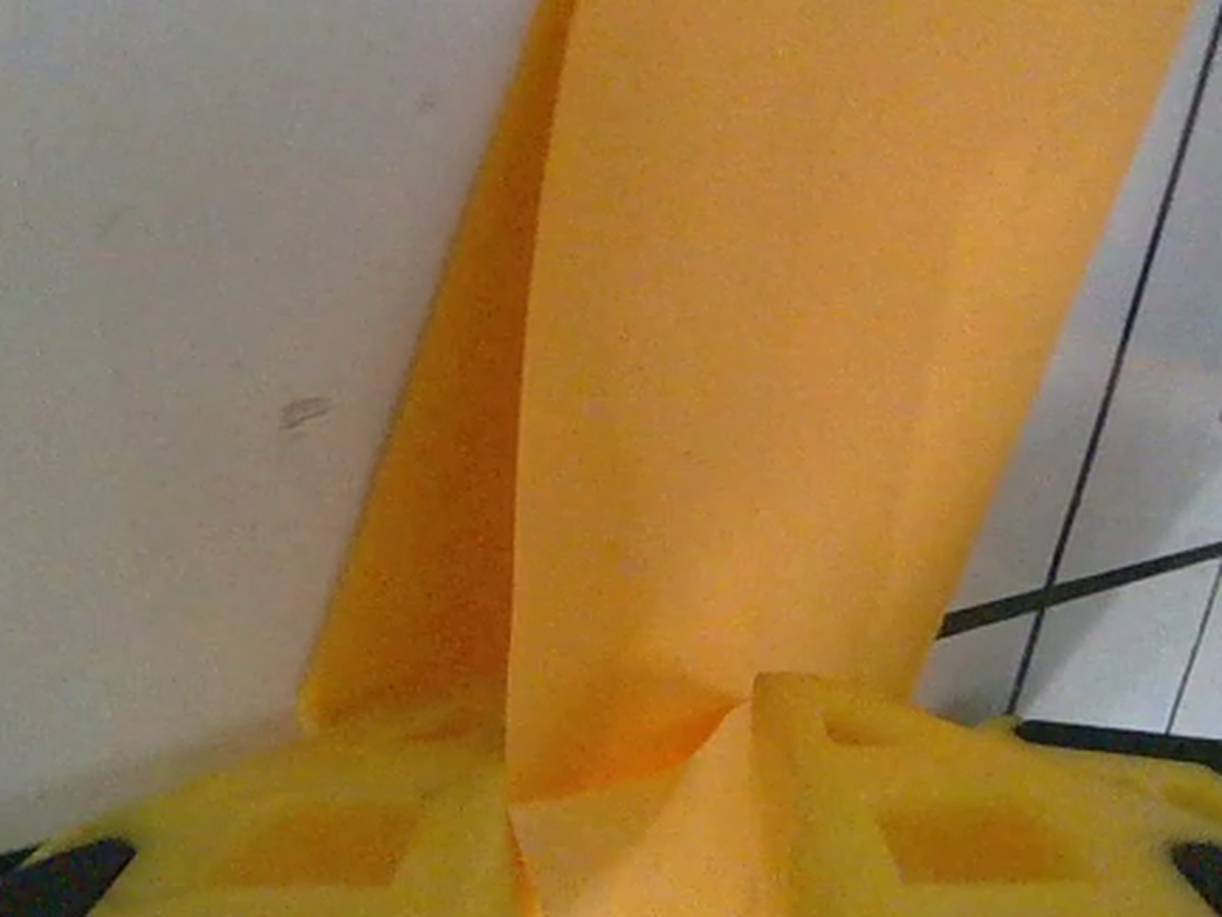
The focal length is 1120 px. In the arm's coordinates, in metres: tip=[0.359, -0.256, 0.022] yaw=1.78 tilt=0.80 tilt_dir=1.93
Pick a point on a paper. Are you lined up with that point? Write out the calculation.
Paper: pixel (819, 173)
Spot straight below the gripper: (573, 674)
Error right in the image ≈ 0.033 m
Error up in the image ≈ 0.040 m
Image right, in the arm's axes = (cos(yaw), sin(yaw)) = (cos(1.78), sin(1.78)) = (-0.208, 0.978)
Image up, in the arm's axes = (-sin(yaw), cos(yaw)) = (-0.978, -0.208)
Move = error right × image right + error up × image up = 0.033 × (-0.208, 0.978) + 0.040 × (-0.978, -0.208) = (-0.046, 0.024) m
Goal = tip + move = (0.359, -0.256) + (-0.046, 0.024) = (0.313, -0.232) m
Distance to move = √((-0.046)² + 0.024²) = 0.052 m
Lined up (within 0.02 m)? 0.052 ≥ 0.02, so no
